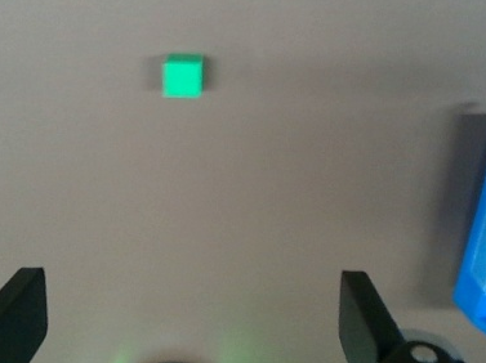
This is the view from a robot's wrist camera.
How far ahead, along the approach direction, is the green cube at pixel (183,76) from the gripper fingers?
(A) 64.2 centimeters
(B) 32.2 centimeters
B
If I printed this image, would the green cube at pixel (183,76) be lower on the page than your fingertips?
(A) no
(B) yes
A
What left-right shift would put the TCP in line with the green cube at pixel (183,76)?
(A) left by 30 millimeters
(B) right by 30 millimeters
A
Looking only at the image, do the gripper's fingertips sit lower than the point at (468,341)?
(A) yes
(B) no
B
